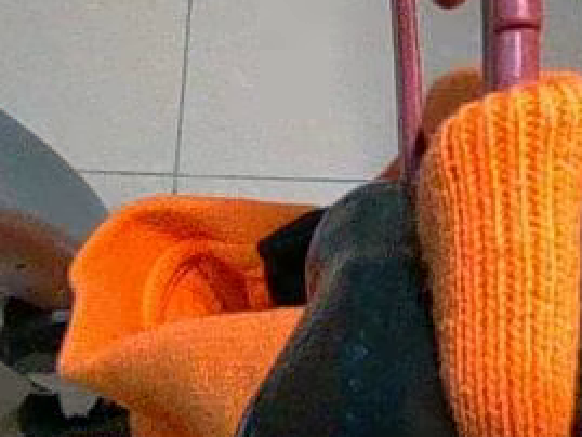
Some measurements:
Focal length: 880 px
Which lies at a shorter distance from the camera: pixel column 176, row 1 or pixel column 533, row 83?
pixel column 533, row 83
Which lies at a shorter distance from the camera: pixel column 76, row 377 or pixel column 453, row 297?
pixel column 453, row 297
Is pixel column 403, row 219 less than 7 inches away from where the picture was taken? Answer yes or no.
yes
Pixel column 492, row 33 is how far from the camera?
approx. 2.7 inches
